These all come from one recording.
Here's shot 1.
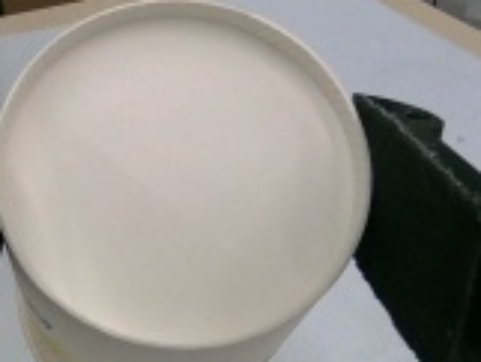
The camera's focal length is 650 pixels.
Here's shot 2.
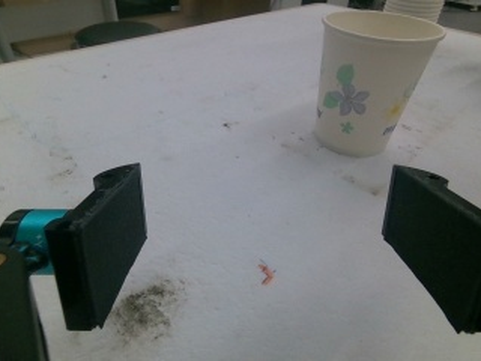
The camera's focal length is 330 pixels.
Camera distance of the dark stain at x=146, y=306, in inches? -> 5.3
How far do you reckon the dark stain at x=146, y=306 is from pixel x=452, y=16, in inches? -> 166.9
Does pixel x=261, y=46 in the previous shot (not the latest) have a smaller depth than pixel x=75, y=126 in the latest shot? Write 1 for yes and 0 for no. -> 1
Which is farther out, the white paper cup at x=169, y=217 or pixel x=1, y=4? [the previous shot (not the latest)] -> pixel x=1, y=4
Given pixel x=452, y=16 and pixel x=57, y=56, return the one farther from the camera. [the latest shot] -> pixel x=452, y=16
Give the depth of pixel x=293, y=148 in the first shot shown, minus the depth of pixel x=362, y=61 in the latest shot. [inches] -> -3.4
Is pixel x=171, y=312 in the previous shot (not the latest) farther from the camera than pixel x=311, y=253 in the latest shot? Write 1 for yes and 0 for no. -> 0
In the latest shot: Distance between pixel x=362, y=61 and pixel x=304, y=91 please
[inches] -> 5.1
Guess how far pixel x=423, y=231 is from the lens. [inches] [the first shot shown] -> 3.6
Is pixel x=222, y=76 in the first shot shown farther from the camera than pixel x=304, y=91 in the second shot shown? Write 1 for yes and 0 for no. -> 0
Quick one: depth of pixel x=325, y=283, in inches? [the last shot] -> 5.8
